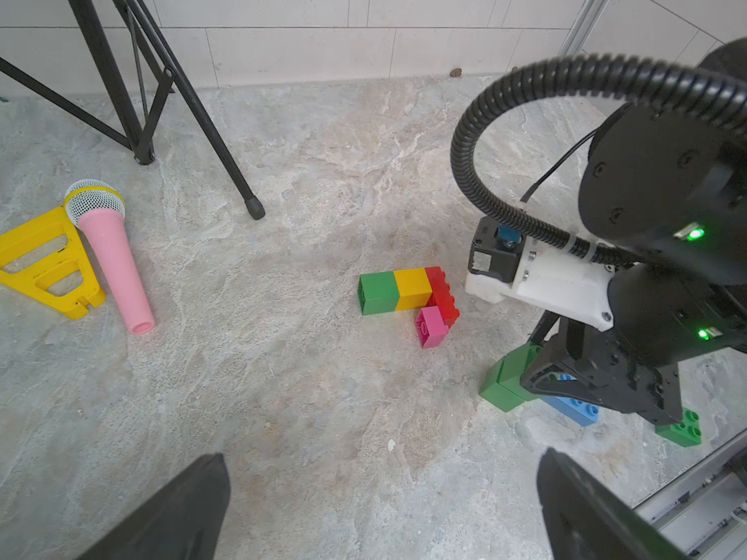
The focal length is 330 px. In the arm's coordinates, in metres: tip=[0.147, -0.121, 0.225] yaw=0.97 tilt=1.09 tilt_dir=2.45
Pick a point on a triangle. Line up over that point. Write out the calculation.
Triangle: pixel (13, 244)
Going straight down, the gripper lands at: (338, 505)
Gap right in the picture ≈ -0.341 m
Gap up in the picture ≈ 0.204 m
Picture right, in the arm's axes = (cos(yaw), sin(yaw)) = (cos(0.97), sin(0.97)) = (0.565, 0.825)
Picture up, in the arm's axes = (-sin(yaw), cos(yaw)) = (-0.825, 0.565)
Move = gap right × picture right + gap up × picture up = -0.341 × (0.565, 0.825) + 0.204 × (-0.825, 0.565) = (-0.361, -0.166) m
Target = tip + move = (0.147, -0.121) + (-0.361, -0.166) = (-0.214, -0.287) m
Length of the move = √((-0.361)² + (-0.166)²) = 0.397 m
Lined up already (within 0.02 m)? 0.397 ≥ 0.02, so no
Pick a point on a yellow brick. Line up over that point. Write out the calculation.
Yellow brick: pixel (412, 278)
Going straight down, the gripper lands at: (338, 505)
Gap right in the picture ≈ 0.063 m
Gap up in the picture ≈ 0.195 m
Picture right, in the arm's axes = (cos(yaw), sin(yaw)) = (cos(0.97), sin(0.97)) = (0.565, 0.825)
Picture up, in the arm's axes = (-sin(yaw), cos(yaw)) = (-0.825, 0.565)
Move = gap right × picture right + gap up × picture up = 0.063 × (0.565, 0.825) + 0.195 × (-0.825, 0.565) = (-0.125, 0.162) m
Target = tip + move = (0.147, -0.121) + (-0.125, 0.162) = (0.022, 0.041) m
Length of the move = √((-0.125)² + 0.162²) = 0.205 m
Lined up already (within 0.02 m)? 0.205 ≥ 0.02, so no
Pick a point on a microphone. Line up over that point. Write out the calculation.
Microphone: pixel (93, 201)
Going straight down, the gripper lands at: (338, 505)
Gap right in the picture ≈ -0.269 m
Gap up in the picture ≈ 0.240 m
Picture right, in the arm's axes = (cos(yaw), sin(yaw)) = (cos(0.97), sin(0.97)) = (0.565, 0.825)
Picture up, in the arm's axes = (-sin(yaw), cos(yaw)) = (-0.825, 0.565)
Move = gap right × picture right + gap up × picture up = -0.269 × (0.565, 0.825) + 0.240 × (-0.825, 0.565) = (-0.350, -0.086) m
Target = tip + move = (0.147, -0.121) + (-0.350, -0.086) = (-0.203, -0.207) m
Length of the move = √((-0.350)² + (-0.086)²) = 0.360 m
Lined up already (within 0.02 m)? 0.360 ≥ 0.02, so no
